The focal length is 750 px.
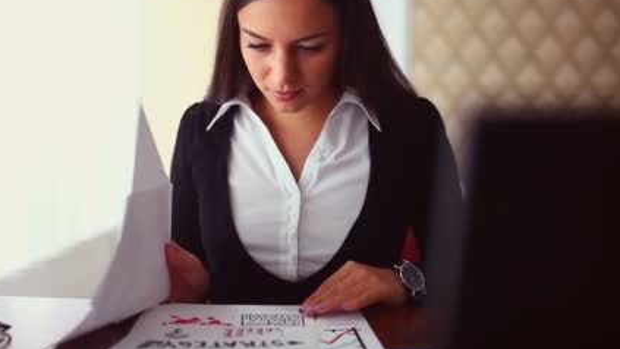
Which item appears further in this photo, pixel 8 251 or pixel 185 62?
pixel 185 62

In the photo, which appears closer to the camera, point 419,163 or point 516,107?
point 516,107

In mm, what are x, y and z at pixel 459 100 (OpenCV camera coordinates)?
(752, -374, 3796)

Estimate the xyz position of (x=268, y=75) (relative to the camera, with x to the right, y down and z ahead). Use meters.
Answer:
(-0.07, -0.17, 1.28)

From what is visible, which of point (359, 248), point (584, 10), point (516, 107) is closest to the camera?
point (516, 107)

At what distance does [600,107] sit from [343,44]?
3.50 ft

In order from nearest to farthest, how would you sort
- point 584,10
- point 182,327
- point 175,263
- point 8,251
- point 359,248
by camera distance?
1. point 182,327
2. point 175,263
3. point 359,248
4. point 8,251
5. point 584,10

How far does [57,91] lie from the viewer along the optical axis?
2.80 meters

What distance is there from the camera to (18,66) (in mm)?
2529

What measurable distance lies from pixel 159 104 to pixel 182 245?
90.3 inches

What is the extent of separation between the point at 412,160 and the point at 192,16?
2421mm

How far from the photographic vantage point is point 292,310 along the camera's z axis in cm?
101

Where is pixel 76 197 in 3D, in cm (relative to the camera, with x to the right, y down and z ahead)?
(-96, 9, 303)

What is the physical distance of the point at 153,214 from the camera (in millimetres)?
1017

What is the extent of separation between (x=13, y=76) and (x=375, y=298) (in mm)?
1897

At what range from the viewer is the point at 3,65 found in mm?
2437

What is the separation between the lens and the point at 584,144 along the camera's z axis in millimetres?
363

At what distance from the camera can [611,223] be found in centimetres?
37

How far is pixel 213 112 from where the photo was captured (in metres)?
1.55

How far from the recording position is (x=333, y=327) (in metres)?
0.94

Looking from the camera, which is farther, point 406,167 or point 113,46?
point 113,46

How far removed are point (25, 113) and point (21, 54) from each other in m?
0.21

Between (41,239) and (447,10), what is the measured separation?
222cm
